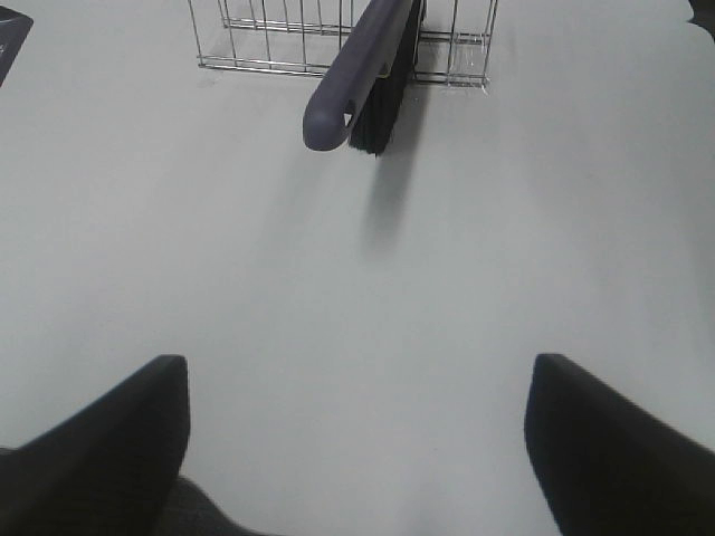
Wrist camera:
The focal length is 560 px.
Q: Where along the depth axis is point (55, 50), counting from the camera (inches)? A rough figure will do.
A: About 23 in from the camera.
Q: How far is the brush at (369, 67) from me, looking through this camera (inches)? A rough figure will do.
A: The depth is 15 in.
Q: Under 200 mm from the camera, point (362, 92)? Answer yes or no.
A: No
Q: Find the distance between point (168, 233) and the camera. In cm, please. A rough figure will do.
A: Point (168, 233) sits about 44 cm away.
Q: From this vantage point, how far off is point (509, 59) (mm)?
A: Around 597 mm.
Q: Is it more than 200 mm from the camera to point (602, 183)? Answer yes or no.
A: Yes
